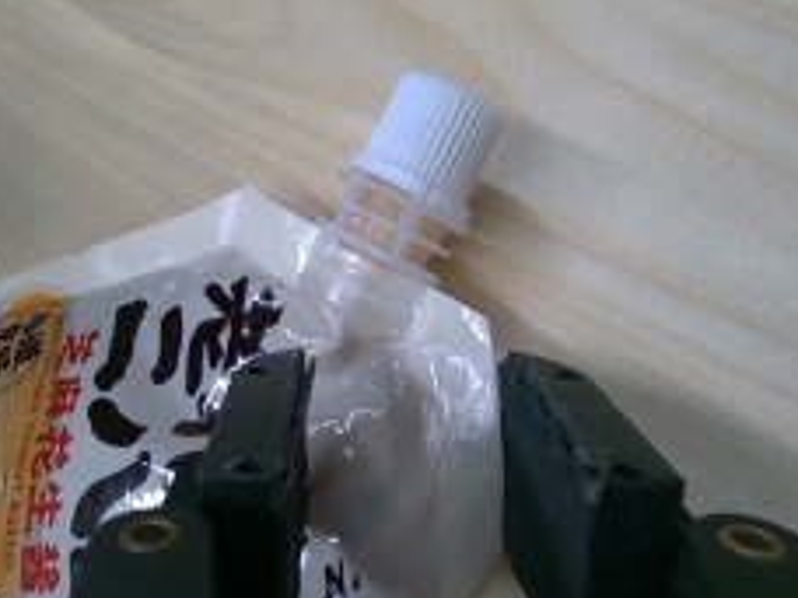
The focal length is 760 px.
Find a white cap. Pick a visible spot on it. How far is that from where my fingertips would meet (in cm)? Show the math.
Where the fingertips would meet: at (388, 400), depth ~ 11.2 cm
White cap: at (425, 155), depth ~ 10.9 cm
Ahead = object depth - fingertip depth = 10.9 - 11.2 = -0.3 cm
Right of the fingertips ~ 0.5 cm
Down from the fingertips ~ -3.5 cm
Straight-line distance = sqrt(ahead**2 + right**2 + down**2) = sqrt((-0.3)**2 + 0.5**2 + (-3.5)**2) = 3.5 cm
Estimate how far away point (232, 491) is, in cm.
7.0
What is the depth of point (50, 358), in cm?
14.0
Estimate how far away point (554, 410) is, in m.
0.079
